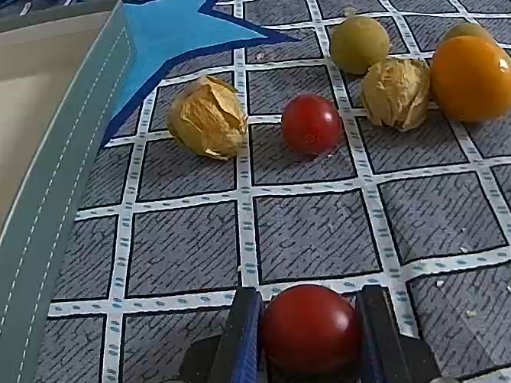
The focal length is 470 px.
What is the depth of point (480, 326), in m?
0.123
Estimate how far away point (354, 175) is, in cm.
16.5
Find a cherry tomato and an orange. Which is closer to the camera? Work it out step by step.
Cherry tomato: at (308, 330), depth ≈ 10.5 cm
Orange: at (473, 75), depth ≈ 16.4 cm
Compare the depths: 10.5 < 16.4
Closer to the camera: cherry tomato
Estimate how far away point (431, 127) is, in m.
0.182
